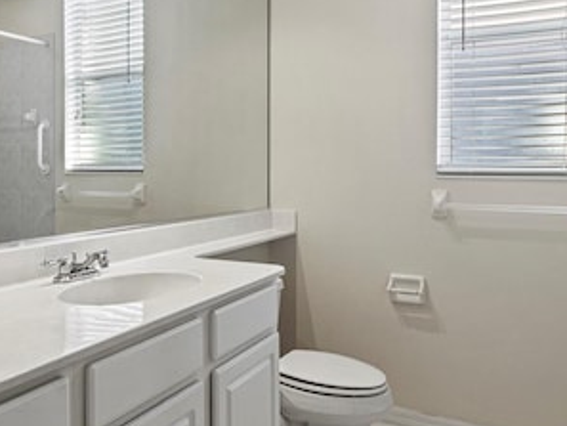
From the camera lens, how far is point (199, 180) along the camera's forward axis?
2552 mm

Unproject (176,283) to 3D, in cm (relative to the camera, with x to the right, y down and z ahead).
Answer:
(-33, 21, 177)

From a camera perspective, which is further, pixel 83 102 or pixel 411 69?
pixel 411 69

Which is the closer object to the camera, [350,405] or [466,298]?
[350,405]

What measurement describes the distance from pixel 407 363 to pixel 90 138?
170cm

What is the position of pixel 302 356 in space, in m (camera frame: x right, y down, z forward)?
(0.06, 0.57, 2.45)

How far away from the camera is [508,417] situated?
261cm

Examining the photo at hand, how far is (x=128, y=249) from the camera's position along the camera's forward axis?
205cm

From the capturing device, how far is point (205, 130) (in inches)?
102

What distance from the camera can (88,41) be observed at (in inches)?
77.6

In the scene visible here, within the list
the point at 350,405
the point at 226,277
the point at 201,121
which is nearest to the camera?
the point at 226,277

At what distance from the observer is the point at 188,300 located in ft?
4.63

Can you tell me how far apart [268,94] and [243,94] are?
0.17 meters

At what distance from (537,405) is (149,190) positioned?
1.77m

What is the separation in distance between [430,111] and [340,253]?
751 mm

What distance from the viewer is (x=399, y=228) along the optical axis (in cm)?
271

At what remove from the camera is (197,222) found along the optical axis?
2.43m

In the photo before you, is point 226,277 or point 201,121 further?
point 201,121

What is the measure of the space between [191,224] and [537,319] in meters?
1.43

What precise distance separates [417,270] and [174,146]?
1188mm

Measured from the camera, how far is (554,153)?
2469 millimetres

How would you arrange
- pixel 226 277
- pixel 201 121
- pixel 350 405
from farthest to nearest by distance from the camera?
pixel 201 121, pixel 350 405, pixel 226 277

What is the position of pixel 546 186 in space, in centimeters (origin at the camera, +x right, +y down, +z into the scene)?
(101, -11, 248)
